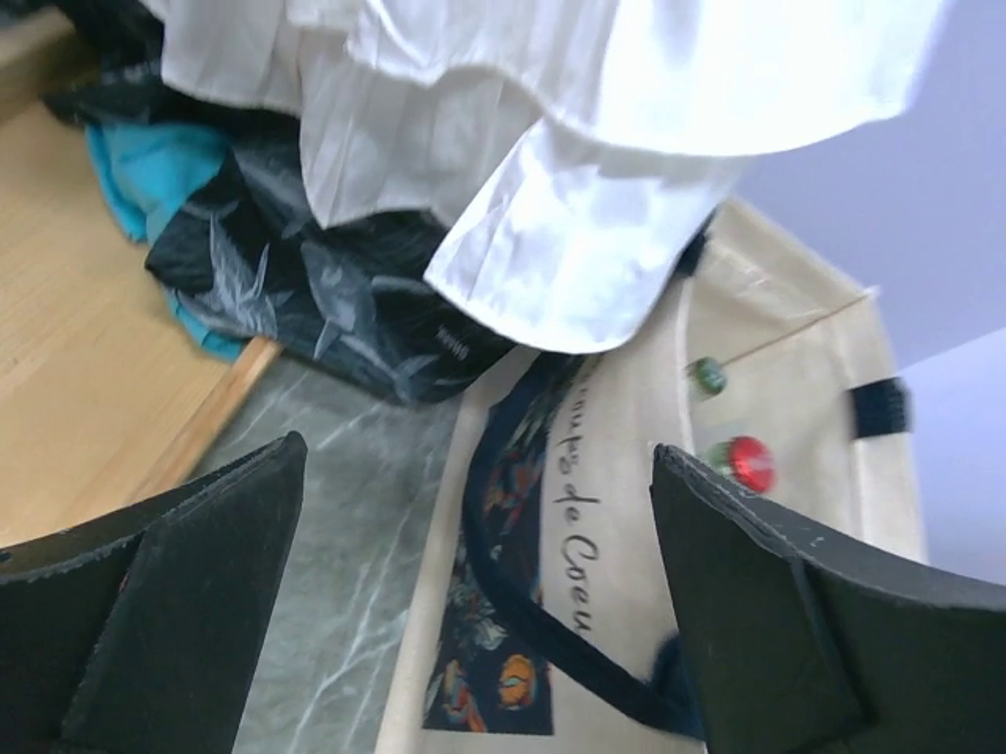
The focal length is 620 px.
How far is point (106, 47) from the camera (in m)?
0.41
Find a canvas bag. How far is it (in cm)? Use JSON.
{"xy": [557, 435], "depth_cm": 32.5}
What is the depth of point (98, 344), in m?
0.37
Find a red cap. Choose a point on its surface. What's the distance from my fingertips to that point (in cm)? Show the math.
Where the fingertips would meet: pixel (476, 454), depth ≈ 14.9 cm
Red cap: pixel (748, 459), depth ≈ 27.5 cm
Forward = object depth - fingertip depth = 27.5 - 14.9 = 12.6 cm
Right of the fingertips ≈ 11.7 cm
Down from the fingertips ≈ 1.7 cm
Total distance = sqrt(forward^2 + right^2 + down^2) = sqrt(12.6^2 + 11.7^2 + 1.7^2) = 17.3 cm
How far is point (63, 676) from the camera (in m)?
0.07
